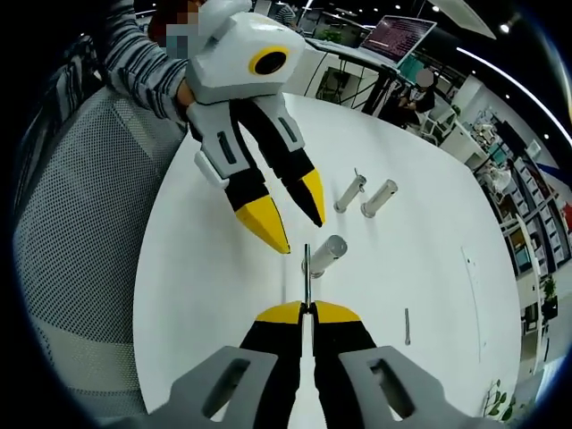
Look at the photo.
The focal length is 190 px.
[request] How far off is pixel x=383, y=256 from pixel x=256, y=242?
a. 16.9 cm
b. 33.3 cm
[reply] a
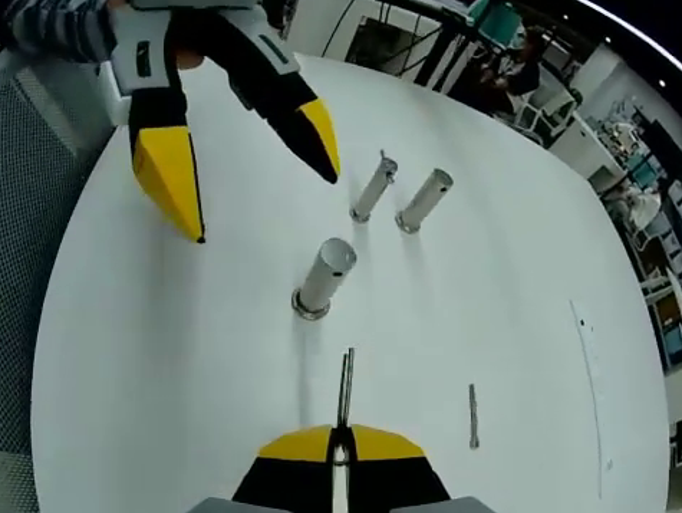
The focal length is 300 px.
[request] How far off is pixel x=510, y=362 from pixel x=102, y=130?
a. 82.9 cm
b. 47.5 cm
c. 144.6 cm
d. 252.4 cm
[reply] b
